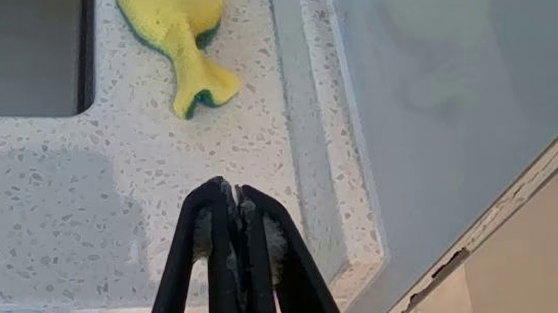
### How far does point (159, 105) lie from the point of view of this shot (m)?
~0.340 m.

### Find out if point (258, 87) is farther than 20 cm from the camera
Yes.

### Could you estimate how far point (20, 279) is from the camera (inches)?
~10.7 in.

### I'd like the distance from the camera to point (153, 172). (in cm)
~31.7 cm.

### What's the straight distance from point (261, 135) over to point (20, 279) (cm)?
~14.1 cm.

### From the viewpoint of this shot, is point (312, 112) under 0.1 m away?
No.

